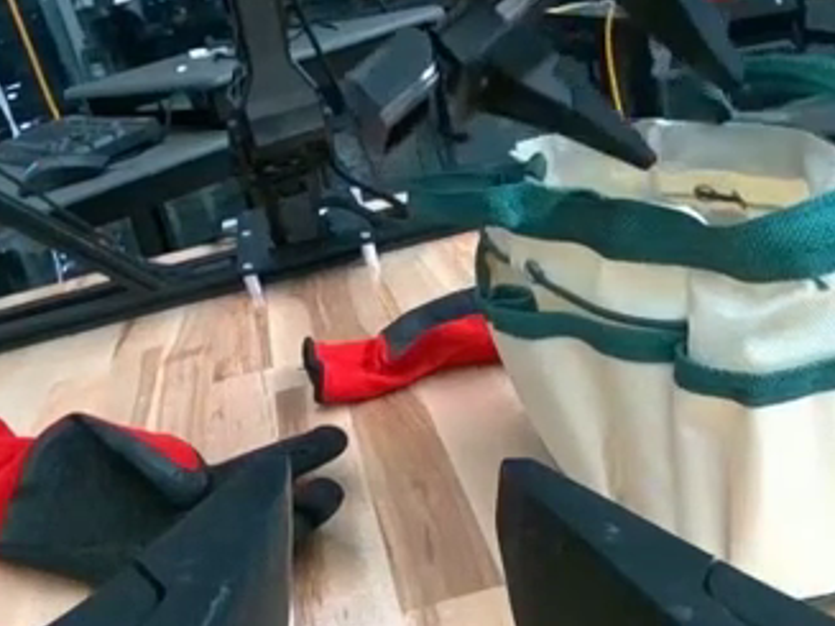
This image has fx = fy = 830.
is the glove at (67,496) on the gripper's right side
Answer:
no
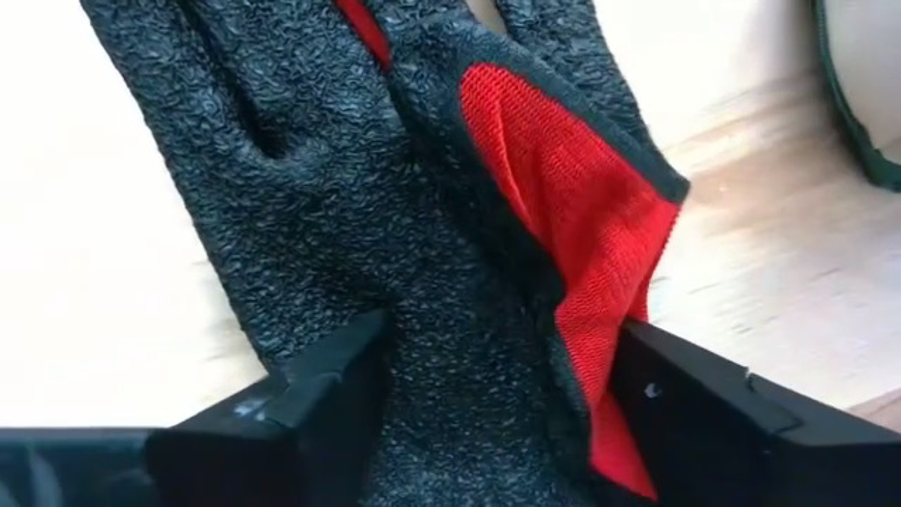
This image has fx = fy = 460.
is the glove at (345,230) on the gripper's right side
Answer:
no
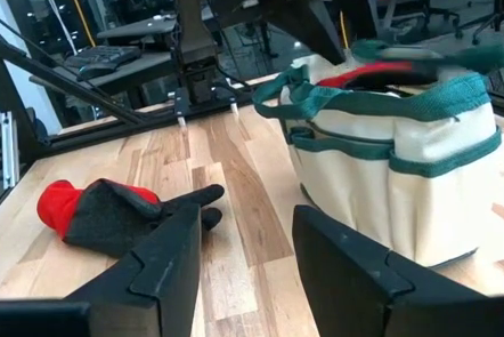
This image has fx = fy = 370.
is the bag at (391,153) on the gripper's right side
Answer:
yes
